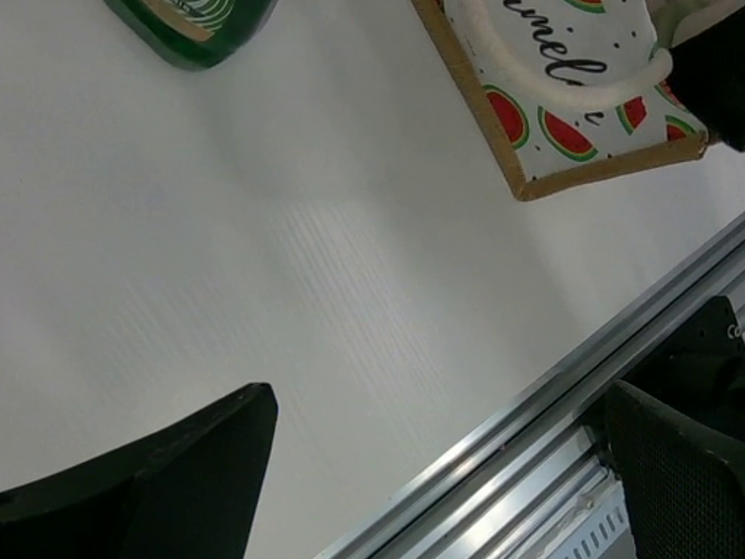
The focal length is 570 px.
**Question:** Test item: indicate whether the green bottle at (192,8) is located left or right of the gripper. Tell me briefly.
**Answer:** Easy: left.

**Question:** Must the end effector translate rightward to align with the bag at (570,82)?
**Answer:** yes

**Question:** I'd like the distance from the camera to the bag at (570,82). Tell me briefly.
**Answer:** 31.8 cm from the camera.

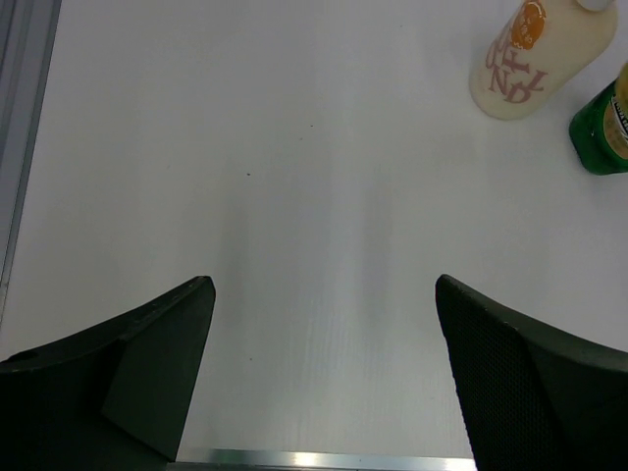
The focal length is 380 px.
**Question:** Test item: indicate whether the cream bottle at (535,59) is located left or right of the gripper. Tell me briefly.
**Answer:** Easy: right.

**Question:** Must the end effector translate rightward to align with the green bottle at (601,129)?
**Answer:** yes

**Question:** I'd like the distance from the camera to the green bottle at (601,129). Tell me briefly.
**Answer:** 36.8 cm from the camera.

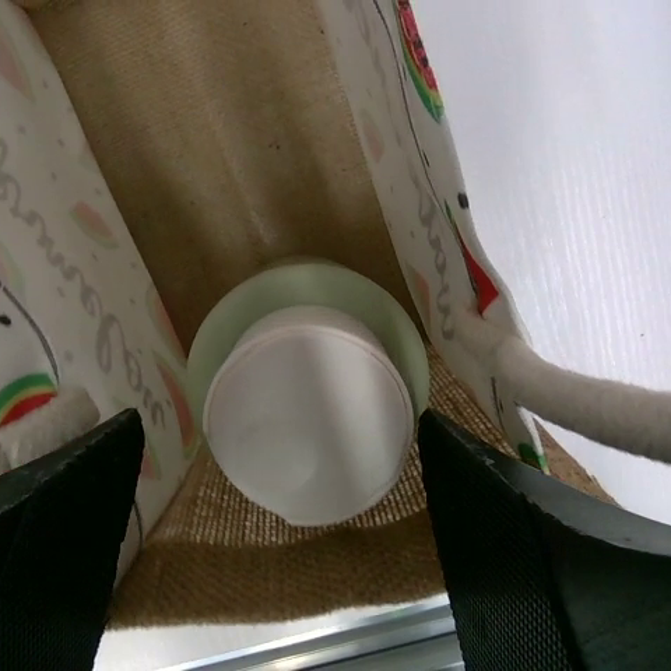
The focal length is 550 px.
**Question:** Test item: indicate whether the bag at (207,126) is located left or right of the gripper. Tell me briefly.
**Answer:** Easy: left.

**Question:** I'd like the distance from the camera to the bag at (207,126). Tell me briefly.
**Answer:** 24.4 cm from the camera.

